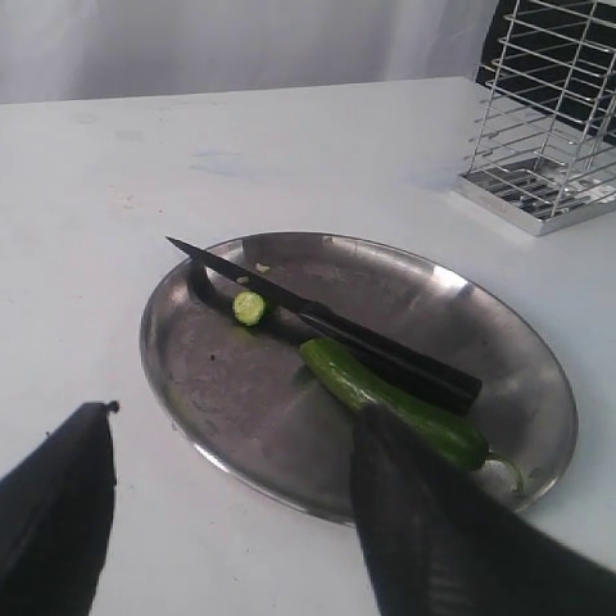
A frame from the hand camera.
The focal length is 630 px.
<question>Which is farther away in this picture, the green vegetable at (384, 397) or the black knife at (357, 340)? Tell me briefly.</question>
<answer>Farther: the black knife</answer>
<question>Looking at this photo, what's the depth of the small cut slice at (249, 308)? Use cm. Tell me briefly.</question>
<answer>39.3 centimetres or so.</answer>
<question>Across, is the small cut slice at (249, 308) bigger than 0.85 centimetres? (yes/no)</question>
<answer>yes</answer>
<question>Please tell me the depth of the steel plate at (204, 372) as seen from the camera. Use cm. Tell me briefly.</question>
<answer>Maybe 35.2 centimetres.</answer>
